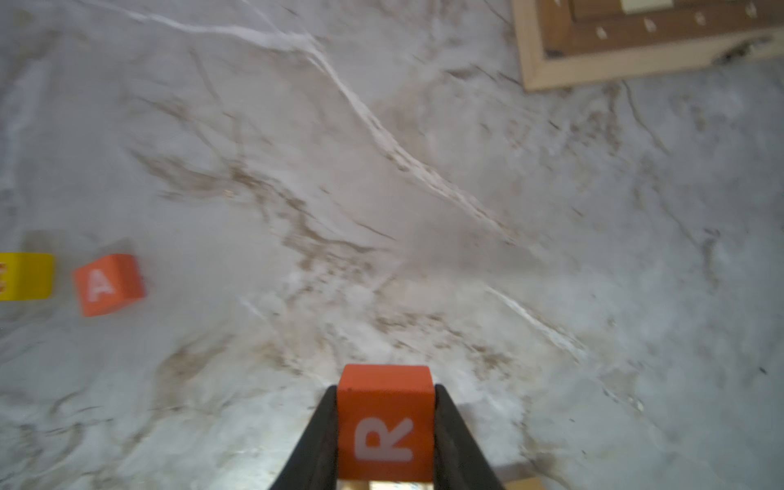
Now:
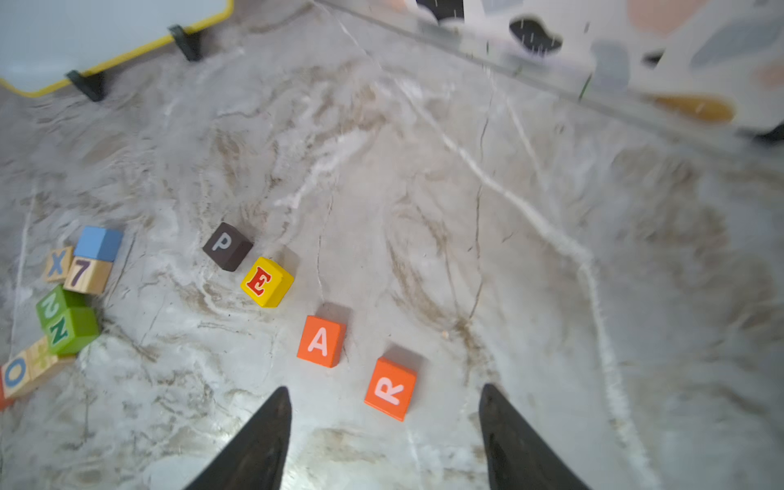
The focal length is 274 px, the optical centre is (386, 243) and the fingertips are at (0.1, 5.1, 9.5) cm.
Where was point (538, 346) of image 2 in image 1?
[307, 142]
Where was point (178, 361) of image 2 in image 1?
out of view
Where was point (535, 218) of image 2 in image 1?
[250, 35]
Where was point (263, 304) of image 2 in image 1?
[13, 298]
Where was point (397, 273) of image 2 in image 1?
[155, 172]
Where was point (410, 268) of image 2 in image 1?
[165, 159]
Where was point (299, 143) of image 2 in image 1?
out of view
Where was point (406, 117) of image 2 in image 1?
[79, 17]
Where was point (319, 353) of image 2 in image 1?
[106, 294]
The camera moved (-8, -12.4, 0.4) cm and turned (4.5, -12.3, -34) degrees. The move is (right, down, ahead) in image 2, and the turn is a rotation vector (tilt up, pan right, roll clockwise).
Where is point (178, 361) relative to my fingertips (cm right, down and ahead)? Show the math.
In image 1: out of view, so can't triangulate
Estimated depth ~ 23.7 cm
Right of the camera ~ -18.0 cm
Down from the camera ~ 9.5 cm
Offset = (right, down, depth) - fingertips = (-18.0, 9.5, 23.7) - (0.1, 5.1, 9.5) = (-18.1, 4.4, 14.2) cm
Between the fingers? no
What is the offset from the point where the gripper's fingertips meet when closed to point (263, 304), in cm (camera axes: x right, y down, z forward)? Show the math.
In image 1: (13, 298)
Lens distortion: small
Corrected for the turn = (13, 298) rotated by (-4.5, 12.3, 34) degrees = (164, 148)
Parallax in y = 148 - 304 = -156 px
Pixels from centre = 148 - 243 = -95 px
Depth = (focal length * move down - pixels from centre * move ahead) / parallax = (274 * (-12.4) - (-95) * 0.4) / (-156) = (-3397.6 - (-38)) / (-156) = -3359.6 / (-156) = 21.5 cm
Right of the camera ~ -9.6 cm
Down from the camera ~ 4.4 cm
Offset = (right, down, depth) - fingertips = (-9.6, 4.4, 21.5) - (0.1, 5.1, 9.5) = (-9.7, -0.7, 12.0) cm
Between the fingers? no
